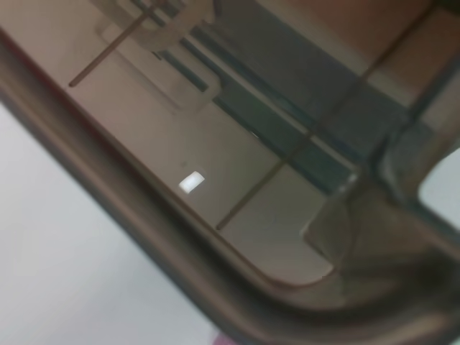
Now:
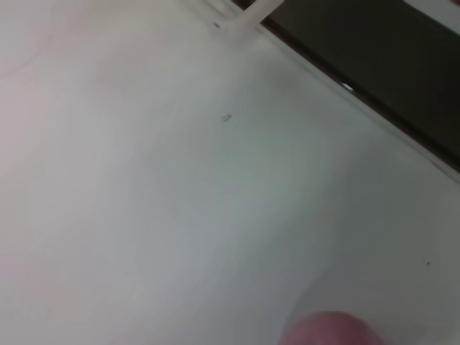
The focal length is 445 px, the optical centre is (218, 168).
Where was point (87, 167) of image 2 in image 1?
[76, 201]
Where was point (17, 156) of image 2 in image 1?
[20, 193]
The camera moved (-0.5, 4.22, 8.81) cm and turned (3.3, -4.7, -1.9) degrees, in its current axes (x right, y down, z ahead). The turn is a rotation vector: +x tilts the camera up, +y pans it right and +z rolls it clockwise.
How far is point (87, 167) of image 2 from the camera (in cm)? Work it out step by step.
In image 1: (76, 201)
Lens distortion: small
Corrected for the turn = (76, 201) rotated by (-3.3, 4.7, 1.9) degrees = (113, 222)
Shift in y = 222 - 167 = 55 px
Pixels from centre = 222 - 168 = 54 px
Depth = (focal length * move down - pixels from centre * move ahead) / shift = (445 * 4.22 - 54 * 8.81) / 55 = (1877.9 - 475.74) / 55 = 1402.16 / 55 = 25.5 cm
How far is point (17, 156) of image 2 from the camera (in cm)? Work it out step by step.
In image 1: (20, 193)
Lens distortion: small
Corrected for the turn = (20, 193) rotated by (-3.3, 4.7, 1.9) degrees = (60, 212)
Shift in y = 212 - 156 = 56 px
Pixels from centre = 212 - 168 = 44 px
Depth = (focal length * move down - pixels from centre * move ahead) / shift = (445 * 4.22 - 44 * 8.81) / 56 = (1877.9 - 387.64) / 56 = 1490.26 / 56 = 26.6 cm
